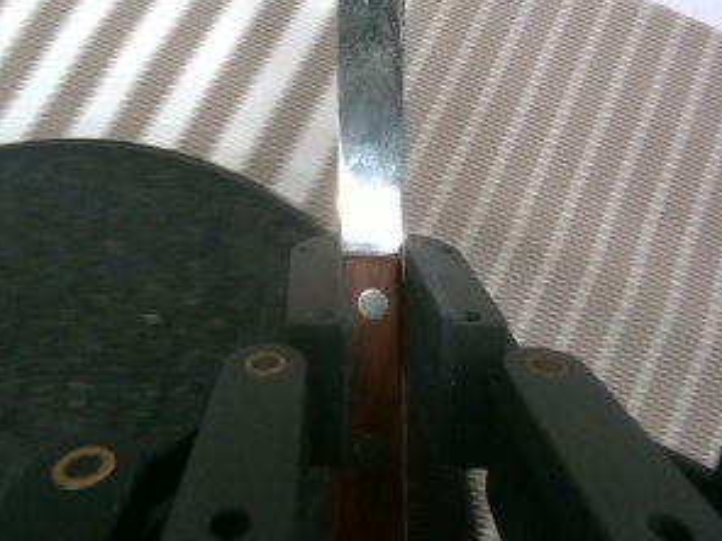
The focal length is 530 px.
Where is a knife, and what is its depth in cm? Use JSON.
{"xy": [367, 483], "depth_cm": 8.8}
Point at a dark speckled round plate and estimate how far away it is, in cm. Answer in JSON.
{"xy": [42, 281], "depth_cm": 14.2}
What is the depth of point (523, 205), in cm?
16.9
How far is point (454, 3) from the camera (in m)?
0.186
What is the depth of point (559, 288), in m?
0.164
